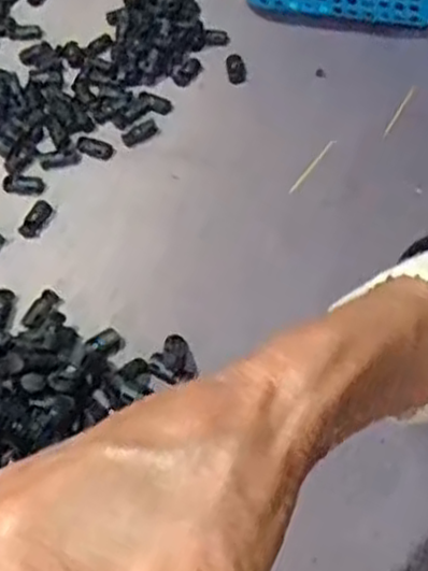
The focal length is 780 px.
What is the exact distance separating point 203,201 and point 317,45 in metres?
0.191

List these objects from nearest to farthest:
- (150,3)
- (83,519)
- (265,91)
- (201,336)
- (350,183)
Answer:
(83,519) < (201,336) < (350,183) < (265,91) < (150,3)

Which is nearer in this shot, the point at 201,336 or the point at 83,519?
the point at 83,519

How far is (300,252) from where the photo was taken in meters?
0.525

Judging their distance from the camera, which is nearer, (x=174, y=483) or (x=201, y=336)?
(x=174, y=483)

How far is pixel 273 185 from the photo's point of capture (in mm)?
559

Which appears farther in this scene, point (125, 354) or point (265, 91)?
point (265, 91)

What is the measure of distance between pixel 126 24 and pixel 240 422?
0.546 meters

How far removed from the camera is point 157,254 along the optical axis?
537mm

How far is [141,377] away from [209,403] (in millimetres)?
266

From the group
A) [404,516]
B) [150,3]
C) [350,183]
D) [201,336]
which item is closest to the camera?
[404,516]

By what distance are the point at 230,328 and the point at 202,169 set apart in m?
0.138

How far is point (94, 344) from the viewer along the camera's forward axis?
19.20 inches

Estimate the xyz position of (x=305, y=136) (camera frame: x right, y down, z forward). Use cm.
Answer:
(7.0, -11.4, 58.2)

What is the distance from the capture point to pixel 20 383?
1.501 ft

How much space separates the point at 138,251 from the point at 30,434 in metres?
0.150

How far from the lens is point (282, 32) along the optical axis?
654 mm

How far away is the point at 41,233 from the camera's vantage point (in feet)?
1.812

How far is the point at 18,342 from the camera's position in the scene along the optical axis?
485mm

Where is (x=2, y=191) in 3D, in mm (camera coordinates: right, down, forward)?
(-151, -69, 578)

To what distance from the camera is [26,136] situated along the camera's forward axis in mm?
608

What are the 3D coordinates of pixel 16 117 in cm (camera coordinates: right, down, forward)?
(-15.3, -13.2, 61.8)

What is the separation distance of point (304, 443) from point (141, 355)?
29.6cm
